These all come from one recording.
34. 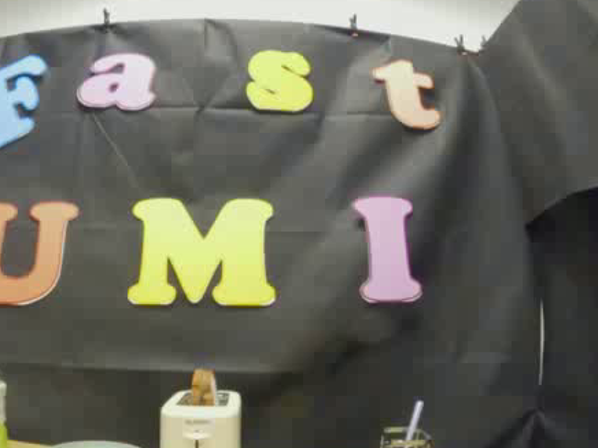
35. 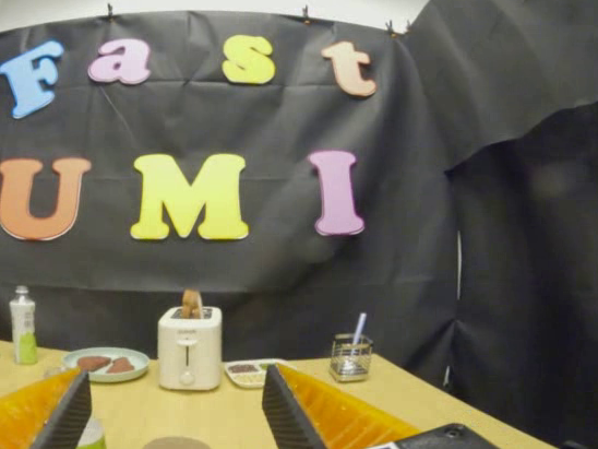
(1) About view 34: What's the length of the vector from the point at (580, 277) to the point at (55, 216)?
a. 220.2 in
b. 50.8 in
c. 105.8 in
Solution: b
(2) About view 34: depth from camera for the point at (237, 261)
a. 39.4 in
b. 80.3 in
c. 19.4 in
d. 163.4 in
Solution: a
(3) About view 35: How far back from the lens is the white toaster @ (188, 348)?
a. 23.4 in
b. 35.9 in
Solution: a
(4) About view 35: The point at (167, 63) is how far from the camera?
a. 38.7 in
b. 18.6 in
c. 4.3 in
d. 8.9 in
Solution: a
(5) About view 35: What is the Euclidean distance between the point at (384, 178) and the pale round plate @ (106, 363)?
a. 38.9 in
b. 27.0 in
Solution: a
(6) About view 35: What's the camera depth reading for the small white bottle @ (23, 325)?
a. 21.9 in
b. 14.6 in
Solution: a
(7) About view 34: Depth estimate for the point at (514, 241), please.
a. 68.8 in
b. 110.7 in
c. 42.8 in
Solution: c
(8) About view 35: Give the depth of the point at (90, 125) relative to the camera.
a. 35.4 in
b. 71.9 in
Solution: a
